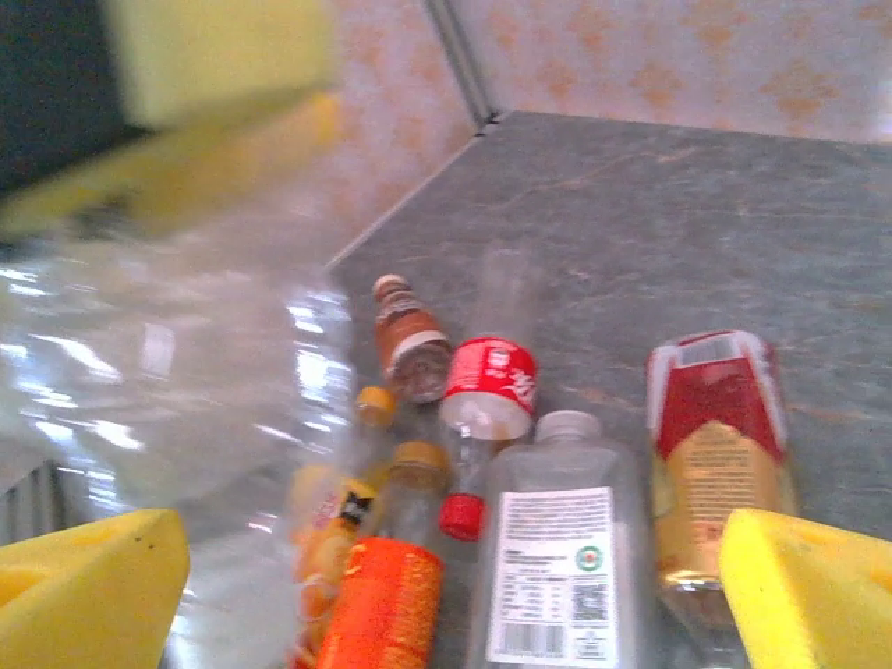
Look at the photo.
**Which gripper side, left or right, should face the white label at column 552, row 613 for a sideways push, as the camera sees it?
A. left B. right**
B. right

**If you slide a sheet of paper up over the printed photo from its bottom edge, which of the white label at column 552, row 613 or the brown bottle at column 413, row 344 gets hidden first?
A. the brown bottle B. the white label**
B. the white label

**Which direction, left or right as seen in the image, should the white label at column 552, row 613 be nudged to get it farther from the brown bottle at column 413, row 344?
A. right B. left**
A. right

